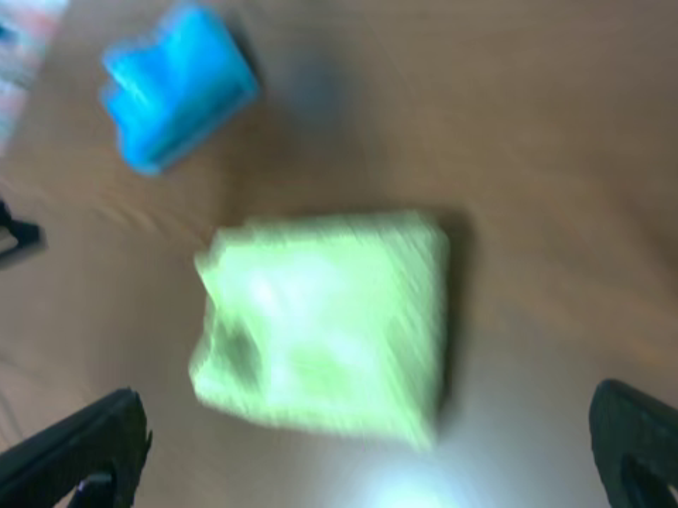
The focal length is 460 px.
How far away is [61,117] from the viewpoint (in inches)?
25.89

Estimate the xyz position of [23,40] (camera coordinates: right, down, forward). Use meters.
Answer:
(-0.634, -0.431, 0.939)

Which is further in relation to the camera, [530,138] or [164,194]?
[164,194]

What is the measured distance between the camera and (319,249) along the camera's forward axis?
0.260 meters

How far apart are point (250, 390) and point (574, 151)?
8.89 inches

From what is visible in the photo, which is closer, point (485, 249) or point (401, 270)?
point (401, 270)

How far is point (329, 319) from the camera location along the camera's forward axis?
255 millimetres

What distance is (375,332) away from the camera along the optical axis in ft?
0.784

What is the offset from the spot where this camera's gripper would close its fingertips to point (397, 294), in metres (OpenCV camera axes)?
(0.027, -0.014, 0.141)

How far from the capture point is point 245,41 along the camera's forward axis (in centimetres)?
44.9

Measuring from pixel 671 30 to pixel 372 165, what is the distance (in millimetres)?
184

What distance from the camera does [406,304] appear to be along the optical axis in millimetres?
234

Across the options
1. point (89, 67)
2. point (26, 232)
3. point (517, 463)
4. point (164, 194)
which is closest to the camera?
point (517, 463)

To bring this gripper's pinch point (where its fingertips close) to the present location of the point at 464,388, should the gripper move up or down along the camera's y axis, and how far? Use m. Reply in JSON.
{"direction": "down", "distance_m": 0.038}

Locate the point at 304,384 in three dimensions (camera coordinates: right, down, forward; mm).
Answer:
(-19, 73, 256)

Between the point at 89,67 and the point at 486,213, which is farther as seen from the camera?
the point at 89,67

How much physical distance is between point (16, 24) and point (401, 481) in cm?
114.2

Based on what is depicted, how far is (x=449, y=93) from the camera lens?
29.8 centimetres

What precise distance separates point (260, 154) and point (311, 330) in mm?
188

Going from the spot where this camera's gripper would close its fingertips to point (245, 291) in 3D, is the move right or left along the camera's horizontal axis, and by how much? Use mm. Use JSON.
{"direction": "left", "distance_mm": 61}

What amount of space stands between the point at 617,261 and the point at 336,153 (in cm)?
20.1

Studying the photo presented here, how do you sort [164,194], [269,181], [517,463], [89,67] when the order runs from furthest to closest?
1. [89,67]
2. [164,194]
3. [269,181]
4. [517,463]

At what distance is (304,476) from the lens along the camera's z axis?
0.940 ft

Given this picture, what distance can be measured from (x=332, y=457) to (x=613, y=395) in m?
0.224

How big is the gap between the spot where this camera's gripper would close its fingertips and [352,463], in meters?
0.197

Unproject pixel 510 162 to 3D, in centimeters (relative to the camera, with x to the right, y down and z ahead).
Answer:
(10.0, -5.3, 26.2)

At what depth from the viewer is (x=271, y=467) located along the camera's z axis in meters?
0.302
